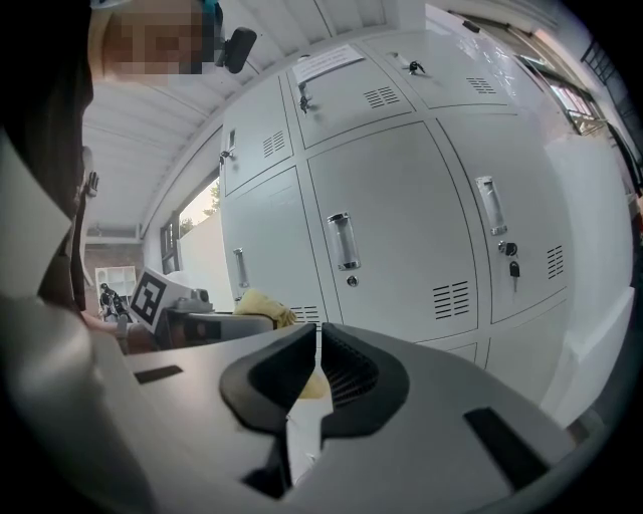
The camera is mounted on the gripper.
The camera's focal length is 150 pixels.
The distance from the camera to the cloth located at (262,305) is 7 inches.
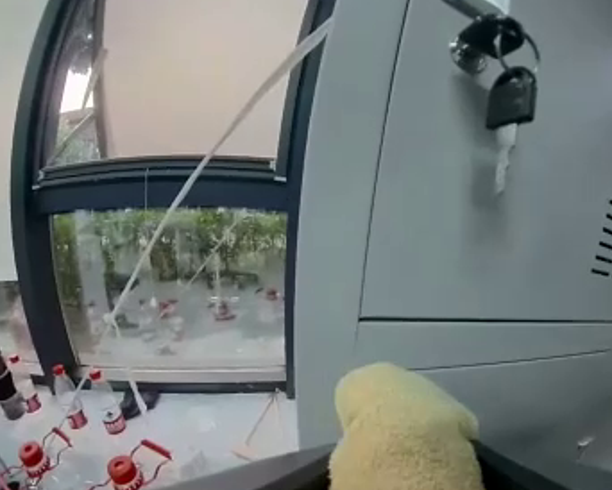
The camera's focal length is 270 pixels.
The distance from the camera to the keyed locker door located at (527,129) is 4 inches.
